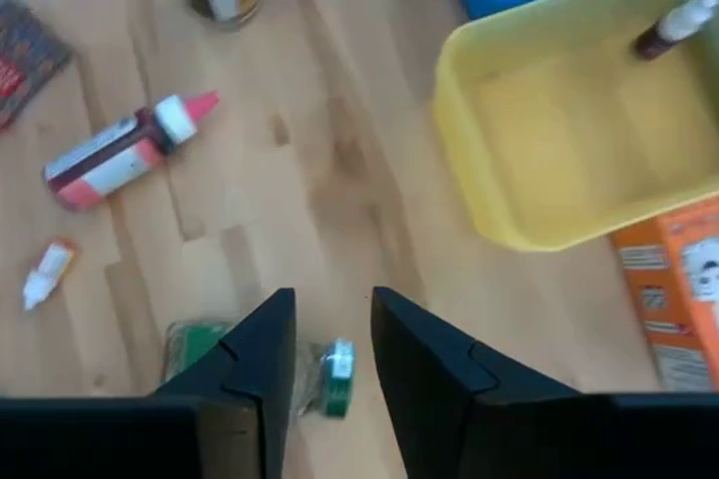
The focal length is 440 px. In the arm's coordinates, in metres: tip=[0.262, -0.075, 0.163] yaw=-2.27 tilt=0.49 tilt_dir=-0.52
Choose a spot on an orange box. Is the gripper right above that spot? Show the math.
Orange box: at (693, 285)
Where the gripper would land: (342, 299)
Error right in the image ≈ 0.187 m
Error up in the image ≈ 0.009 m
Image right, in the arm's axes = (cos(yaw), sin(yaw)) = (cos(-2.27), sin(-2.27)) = (-0.644, -0.765)
Image up, in the arm's axes = (-sin(yaw), cos(yaw)) = (0.765, -0.644)
Move = error right * image right + error up * image up = 0.187 * (-0.644, -0.765) + 0.009 * (0.765, -0.644) = (-0.114, -0.149) m
Goal = tip + move = (0.262, -0.075) + (-0.114, -0.149) = (0.148, -0.224) m
Distance to move = sqrt((-0.114)^2 + (-0.149)^2) = 0.188 m
Lined up (within 0.02 m)? 0.188 >= 0.02, so no
